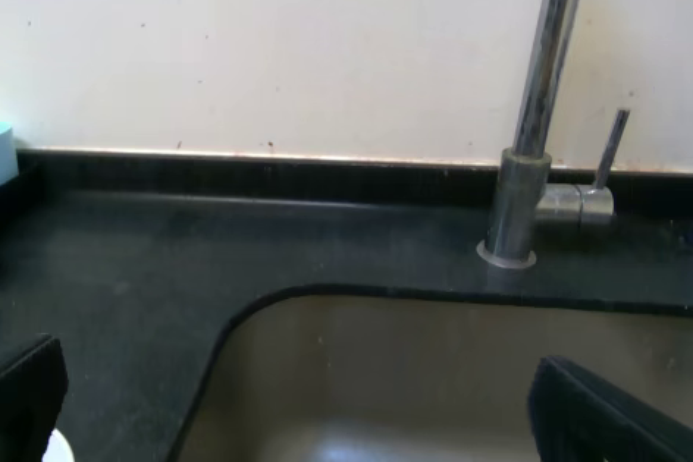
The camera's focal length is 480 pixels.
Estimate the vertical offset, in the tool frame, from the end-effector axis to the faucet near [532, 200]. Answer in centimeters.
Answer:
9.8 centimeters down
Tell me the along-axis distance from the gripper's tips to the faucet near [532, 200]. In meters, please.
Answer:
0.262 meters
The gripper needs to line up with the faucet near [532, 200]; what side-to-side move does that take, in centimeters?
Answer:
17.7 centimeters to the right
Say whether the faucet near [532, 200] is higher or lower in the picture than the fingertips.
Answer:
higher
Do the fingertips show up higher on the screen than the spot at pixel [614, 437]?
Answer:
yes
